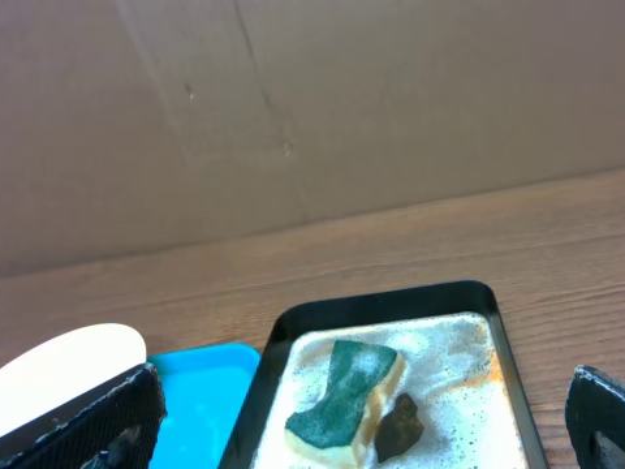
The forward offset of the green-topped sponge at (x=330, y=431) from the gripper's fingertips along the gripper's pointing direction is 116 mm.
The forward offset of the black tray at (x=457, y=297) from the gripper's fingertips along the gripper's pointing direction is 236 mm.
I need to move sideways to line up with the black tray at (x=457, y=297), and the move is 80 mm to the right.
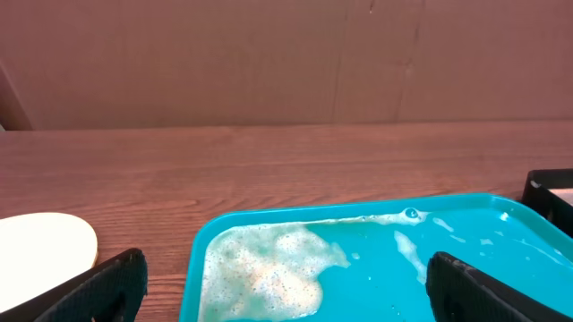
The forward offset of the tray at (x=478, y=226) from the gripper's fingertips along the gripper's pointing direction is 213 mm.
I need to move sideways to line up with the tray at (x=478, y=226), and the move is 233 mm to the right.
